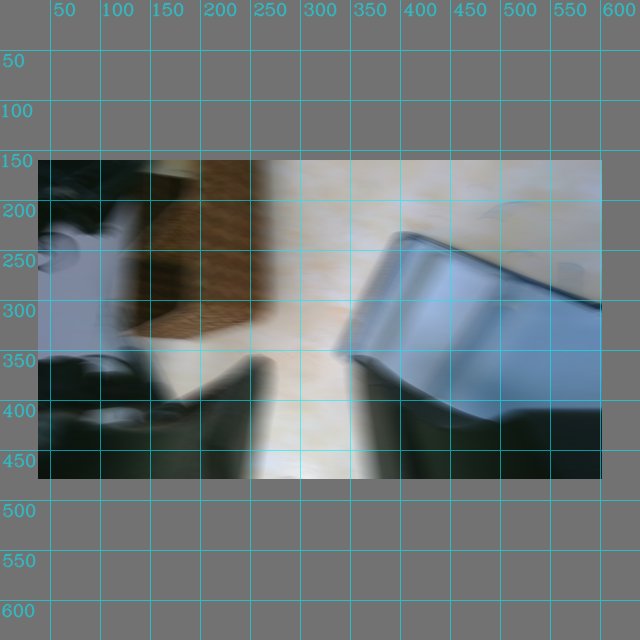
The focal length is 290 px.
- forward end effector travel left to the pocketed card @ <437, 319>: 3.4 cm
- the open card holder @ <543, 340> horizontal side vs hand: Right
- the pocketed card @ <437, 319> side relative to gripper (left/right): Right
